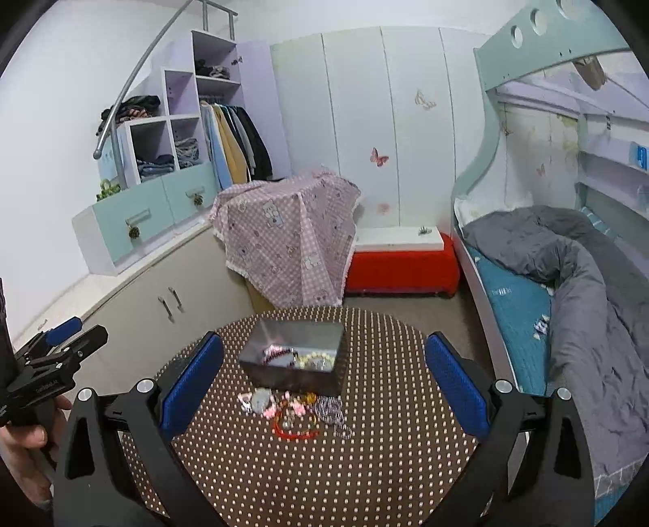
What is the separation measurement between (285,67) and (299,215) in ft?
3.945

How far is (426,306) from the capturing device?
1.487 m

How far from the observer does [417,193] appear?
1.573 m

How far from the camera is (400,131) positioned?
1400 mm

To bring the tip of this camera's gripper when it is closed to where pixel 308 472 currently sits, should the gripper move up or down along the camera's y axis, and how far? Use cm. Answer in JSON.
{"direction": "down", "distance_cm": 21.1}

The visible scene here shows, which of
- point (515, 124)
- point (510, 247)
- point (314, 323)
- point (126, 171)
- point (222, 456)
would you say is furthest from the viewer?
point (515, 124)

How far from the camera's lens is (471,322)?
126.9cm

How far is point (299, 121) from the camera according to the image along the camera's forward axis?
1.524 m

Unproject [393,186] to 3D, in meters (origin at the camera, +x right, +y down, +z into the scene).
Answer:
(0.480, -0.526, 1.597)

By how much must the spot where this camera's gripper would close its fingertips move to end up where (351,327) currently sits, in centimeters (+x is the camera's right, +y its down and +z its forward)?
(5.2, 7.9, 32.2)

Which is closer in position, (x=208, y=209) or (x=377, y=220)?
(x=208, y=209)

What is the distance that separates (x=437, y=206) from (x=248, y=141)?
51.83 inches

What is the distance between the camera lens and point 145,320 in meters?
0.750

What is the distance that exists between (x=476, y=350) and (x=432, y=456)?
1.132m

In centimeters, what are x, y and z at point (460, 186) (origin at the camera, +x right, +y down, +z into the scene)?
(92.1, -51.9, 143.9)

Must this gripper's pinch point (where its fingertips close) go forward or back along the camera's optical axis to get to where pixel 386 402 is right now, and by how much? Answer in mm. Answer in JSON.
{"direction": "forward", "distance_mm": 169}

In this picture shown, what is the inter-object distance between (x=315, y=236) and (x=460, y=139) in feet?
3.887

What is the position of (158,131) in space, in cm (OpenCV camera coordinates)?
(-80.7, -65.6, 91.0)

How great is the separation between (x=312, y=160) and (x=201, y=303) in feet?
3.889

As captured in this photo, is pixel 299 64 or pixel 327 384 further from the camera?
pixel 299 64

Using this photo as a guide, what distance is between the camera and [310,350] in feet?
1.345

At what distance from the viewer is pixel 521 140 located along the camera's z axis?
1.143m

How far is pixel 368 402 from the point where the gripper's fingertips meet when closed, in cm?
24.1

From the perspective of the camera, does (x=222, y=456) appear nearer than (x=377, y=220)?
Yes

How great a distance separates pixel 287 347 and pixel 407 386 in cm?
21.4

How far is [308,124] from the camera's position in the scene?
1524 mm

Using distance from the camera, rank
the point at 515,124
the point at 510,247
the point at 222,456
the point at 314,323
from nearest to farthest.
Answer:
the point at 222,456 < the point at 314,323 < the point at 510,247 < the point at 515,124
